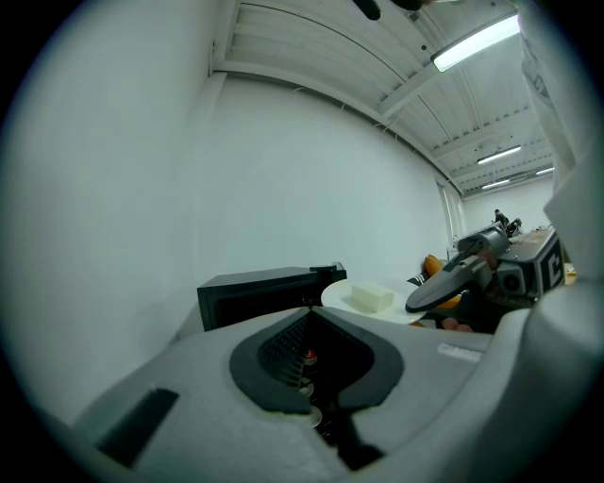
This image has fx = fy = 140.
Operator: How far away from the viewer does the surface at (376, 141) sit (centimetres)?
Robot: About 142.9 centimetres from the camera.
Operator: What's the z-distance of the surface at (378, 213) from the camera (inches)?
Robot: I'd estimate 47.6 inches.
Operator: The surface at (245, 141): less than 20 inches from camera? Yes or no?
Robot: no
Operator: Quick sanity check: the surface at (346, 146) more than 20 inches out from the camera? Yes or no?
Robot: yes
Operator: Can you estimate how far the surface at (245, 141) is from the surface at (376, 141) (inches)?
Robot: Estimated: 60.6 inches.
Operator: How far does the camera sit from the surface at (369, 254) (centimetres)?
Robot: It's 108.7 centimetres away.
